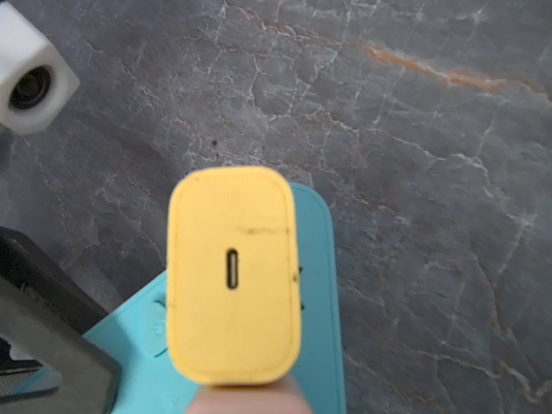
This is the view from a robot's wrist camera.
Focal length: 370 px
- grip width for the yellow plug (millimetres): 26
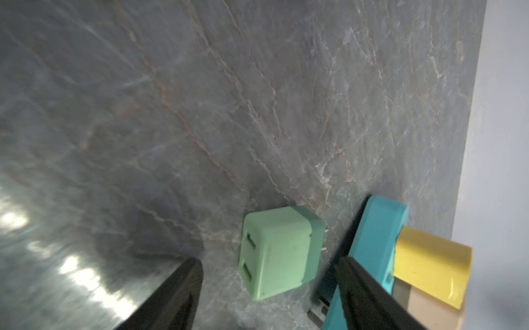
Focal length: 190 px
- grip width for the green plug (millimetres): 52
